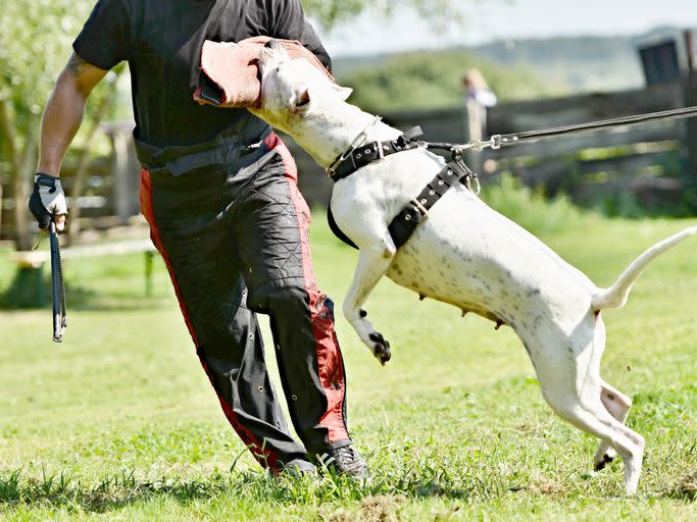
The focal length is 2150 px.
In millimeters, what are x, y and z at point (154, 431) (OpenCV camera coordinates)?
(-1114, 982, 12374)

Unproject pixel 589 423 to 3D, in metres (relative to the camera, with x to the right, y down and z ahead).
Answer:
(0.85, 0.58, 7.62)

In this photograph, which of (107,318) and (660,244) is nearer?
(660,244)

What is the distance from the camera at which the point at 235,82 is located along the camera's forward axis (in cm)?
803

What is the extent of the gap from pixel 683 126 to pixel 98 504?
86.3 feet

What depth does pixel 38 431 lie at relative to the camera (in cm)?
1350

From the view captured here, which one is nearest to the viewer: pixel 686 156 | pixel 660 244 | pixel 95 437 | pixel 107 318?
pixel 660 244

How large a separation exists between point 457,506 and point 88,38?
2.62 metres

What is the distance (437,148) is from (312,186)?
3095 centimetres

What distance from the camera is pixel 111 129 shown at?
47282mm

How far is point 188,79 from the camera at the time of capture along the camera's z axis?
8.82 meters

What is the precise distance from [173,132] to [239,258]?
0.63 m

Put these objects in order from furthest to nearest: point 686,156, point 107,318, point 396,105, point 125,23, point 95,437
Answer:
point 396,105 > point 686,156 > point 107,318 > point 95,437 > point 125,23

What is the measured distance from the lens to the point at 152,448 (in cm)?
1129

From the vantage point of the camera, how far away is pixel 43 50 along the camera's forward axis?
25725mm

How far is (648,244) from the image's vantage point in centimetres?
2770

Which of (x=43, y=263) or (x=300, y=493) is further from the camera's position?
(x=43, y=263)

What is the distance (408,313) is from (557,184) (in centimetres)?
1346

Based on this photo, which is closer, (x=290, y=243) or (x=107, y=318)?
(x=290, y=243)

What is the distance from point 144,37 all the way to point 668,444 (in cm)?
291

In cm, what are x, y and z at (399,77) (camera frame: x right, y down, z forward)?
(146, -526, 6177)

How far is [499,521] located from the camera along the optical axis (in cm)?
747

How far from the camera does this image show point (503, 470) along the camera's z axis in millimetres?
8965
